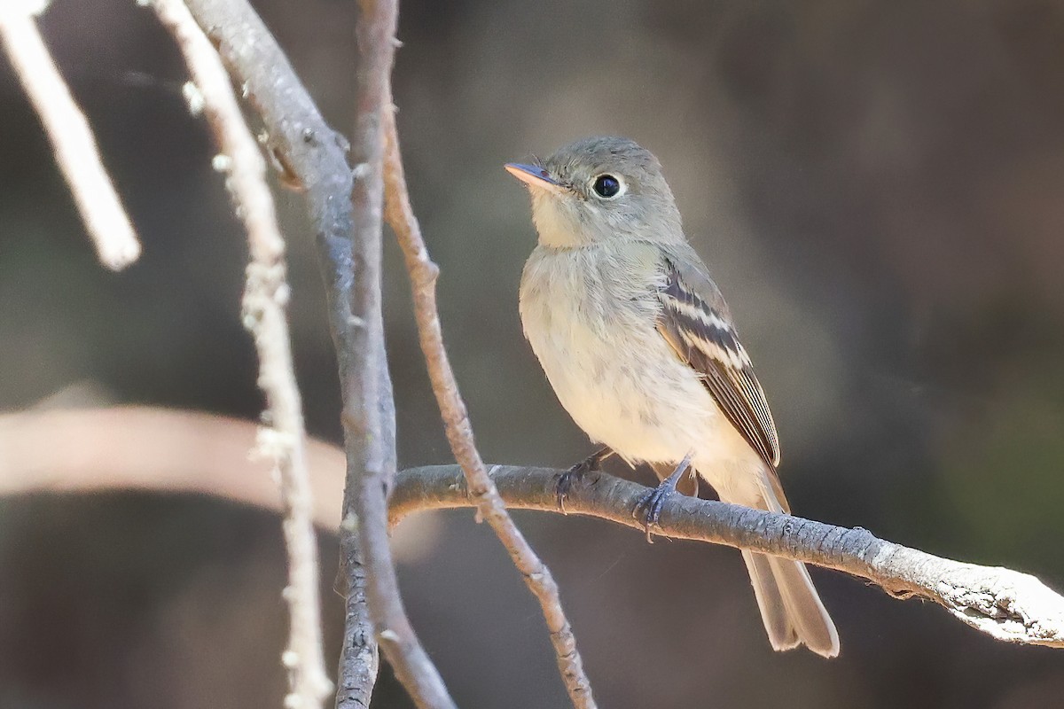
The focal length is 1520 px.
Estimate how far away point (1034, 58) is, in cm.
34.7
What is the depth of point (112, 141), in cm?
31.7
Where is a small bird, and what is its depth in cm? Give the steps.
Position in the image: (654, 354)
Endpoints: (552, 159), (825, 656)
Apparent size = sqrt((825 - 552)**2 + (656 - 159)**2) = 567 px
True size ~ 12.1 cm
Distance = focal length * true size / apparent size = 1520 * 12.1 / 567 = 32.4 cm
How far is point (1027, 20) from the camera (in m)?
0.35
